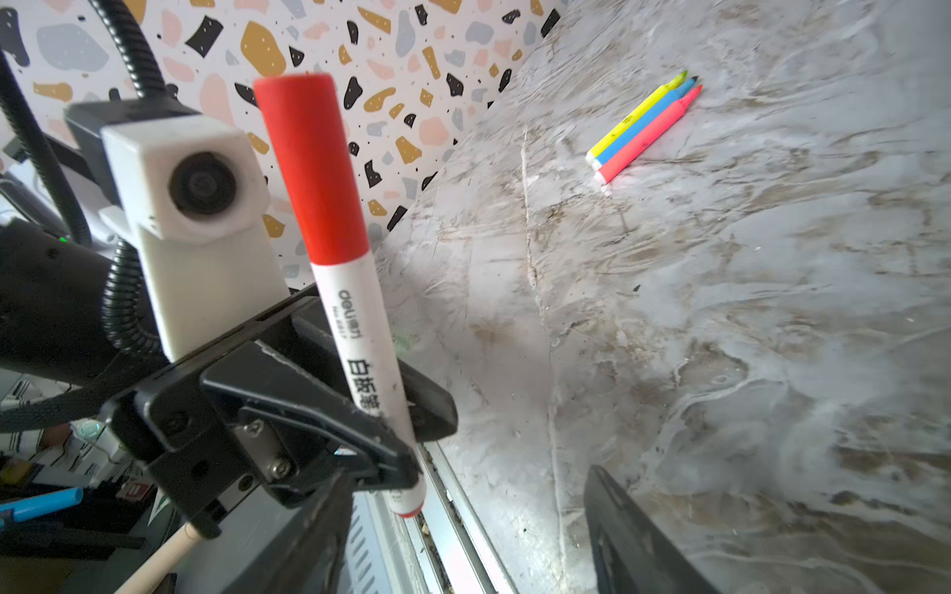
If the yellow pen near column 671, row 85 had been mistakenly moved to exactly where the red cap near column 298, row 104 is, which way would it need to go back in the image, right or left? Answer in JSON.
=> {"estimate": "right"}
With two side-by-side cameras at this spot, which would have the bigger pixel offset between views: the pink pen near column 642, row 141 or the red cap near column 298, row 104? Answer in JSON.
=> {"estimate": "the red cap"}
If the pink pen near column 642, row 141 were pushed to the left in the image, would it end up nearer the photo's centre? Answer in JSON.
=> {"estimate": "yes"}
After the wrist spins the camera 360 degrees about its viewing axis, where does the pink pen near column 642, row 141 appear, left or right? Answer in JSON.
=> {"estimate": "right"}
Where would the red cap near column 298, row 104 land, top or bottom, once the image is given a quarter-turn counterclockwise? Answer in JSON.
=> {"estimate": "bottom"}
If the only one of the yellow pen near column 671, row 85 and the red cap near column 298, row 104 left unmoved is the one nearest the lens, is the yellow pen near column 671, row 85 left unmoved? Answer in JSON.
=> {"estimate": "no"}
